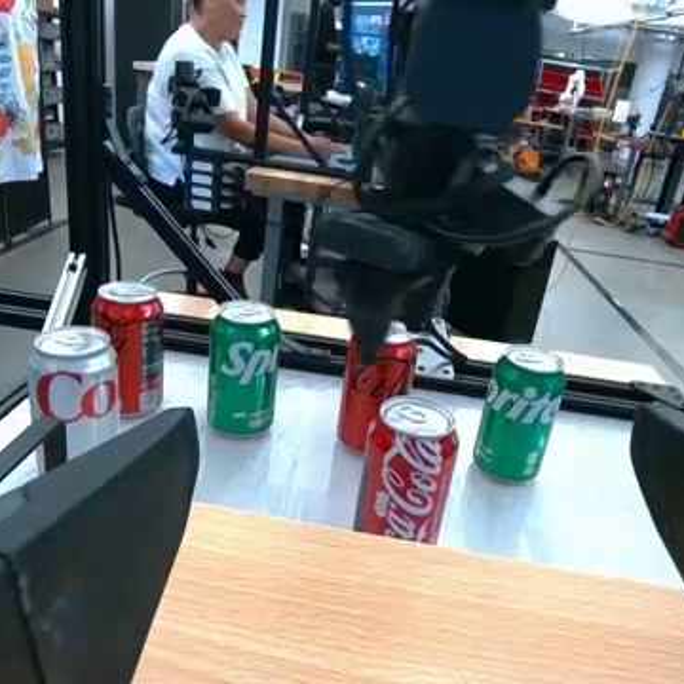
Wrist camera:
How close are the fingertips to the silver can at (x=71, y=367), distance-wise in centimeters? Round it. Leave out the unit.
42
What's the approach distance from the fingertips to the red Coca-Cola can at (x=413, y=436) in centimeters? Round it. Leave out the unit.
28
